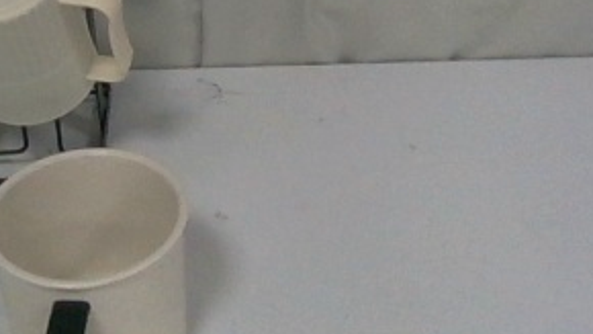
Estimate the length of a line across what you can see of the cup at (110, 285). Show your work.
Real span ≈ 8.1 cm
Opposite edges: (7, 313), (183, 267)
Apparent span = √((183 - 7)² + (313 - 267)²) = 182 px
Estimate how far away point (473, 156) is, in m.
0.55
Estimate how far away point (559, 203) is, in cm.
50.3
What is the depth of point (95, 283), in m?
0.34
